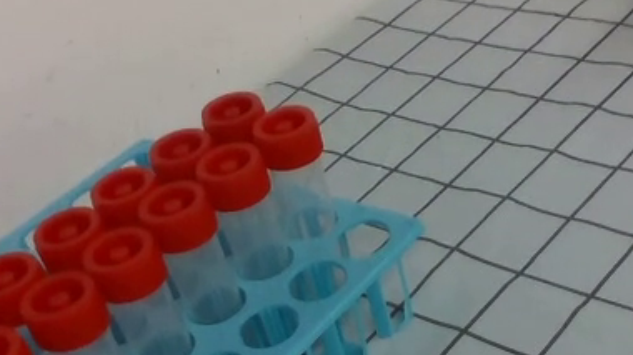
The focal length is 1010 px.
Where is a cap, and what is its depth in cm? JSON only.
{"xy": [64, 307], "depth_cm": 37.4}
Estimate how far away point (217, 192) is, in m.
0.42
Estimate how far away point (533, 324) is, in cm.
48.1
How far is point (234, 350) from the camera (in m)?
0.43
